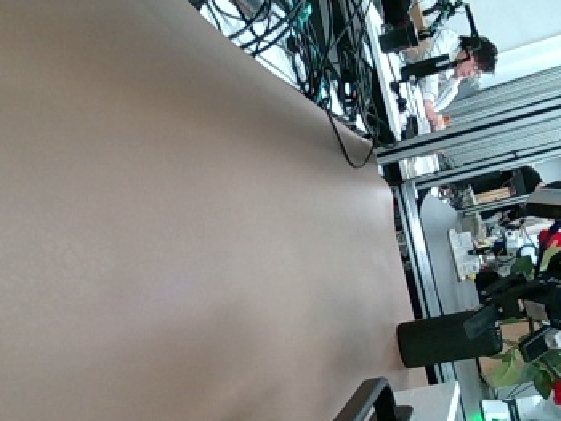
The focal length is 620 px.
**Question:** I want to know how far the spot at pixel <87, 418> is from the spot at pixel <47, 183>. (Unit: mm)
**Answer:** 139mm

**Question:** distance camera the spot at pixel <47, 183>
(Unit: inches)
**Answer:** 14.6in

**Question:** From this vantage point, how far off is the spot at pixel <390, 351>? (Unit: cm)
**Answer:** 121.6cm

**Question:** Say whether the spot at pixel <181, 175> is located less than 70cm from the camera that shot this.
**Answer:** yes

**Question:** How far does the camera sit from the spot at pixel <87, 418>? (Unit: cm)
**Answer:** 34.8cm

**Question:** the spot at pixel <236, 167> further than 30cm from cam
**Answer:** yes

